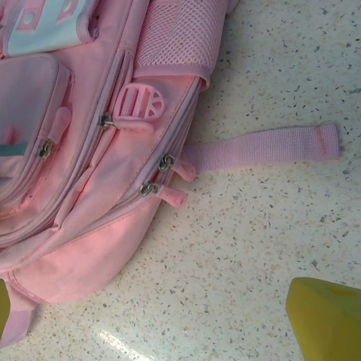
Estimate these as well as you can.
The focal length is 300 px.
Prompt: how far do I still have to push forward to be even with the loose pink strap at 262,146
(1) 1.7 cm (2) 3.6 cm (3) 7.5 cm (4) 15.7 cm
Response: 4

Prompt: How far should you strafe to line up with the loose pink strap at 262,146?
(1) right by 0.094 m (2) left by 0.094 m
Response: 1

